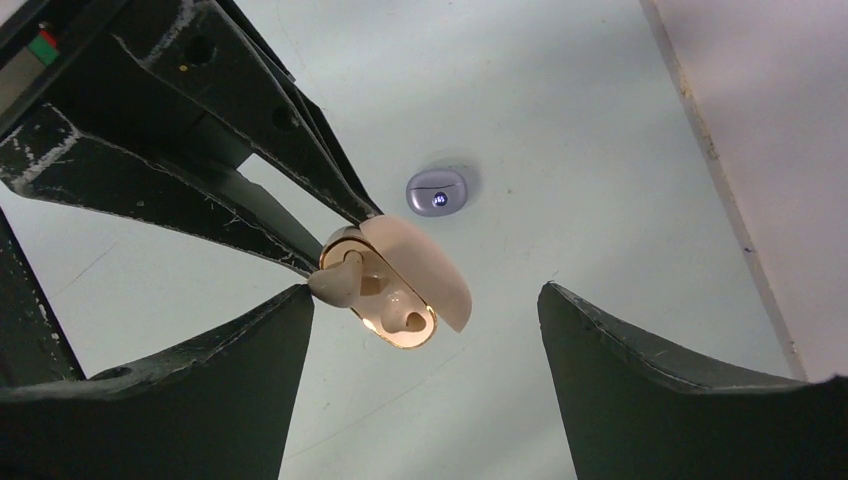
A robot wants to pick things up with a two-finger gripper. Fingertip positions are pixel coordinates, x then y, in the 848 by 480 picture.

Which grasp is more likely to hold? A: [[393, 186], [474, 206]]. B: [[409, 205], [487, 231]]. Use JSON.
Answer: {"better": "A", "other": "finger_hits_object"}

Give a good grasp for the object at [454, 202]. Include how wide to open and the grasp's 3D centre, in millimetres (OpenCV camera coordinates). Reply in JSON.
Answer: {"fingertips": [[432, 162], [437, 227]], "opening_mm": 69, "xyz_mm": [8, -50, 453]}

